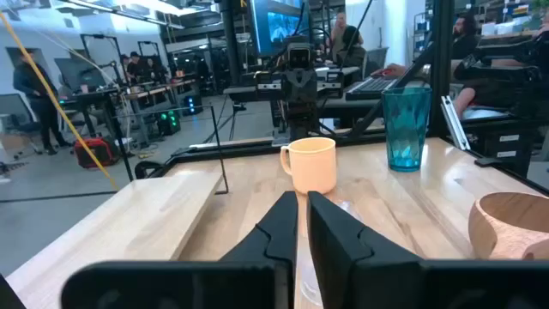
The tan handled mug @ column 311, row 168 is positioned to the gripper's right.
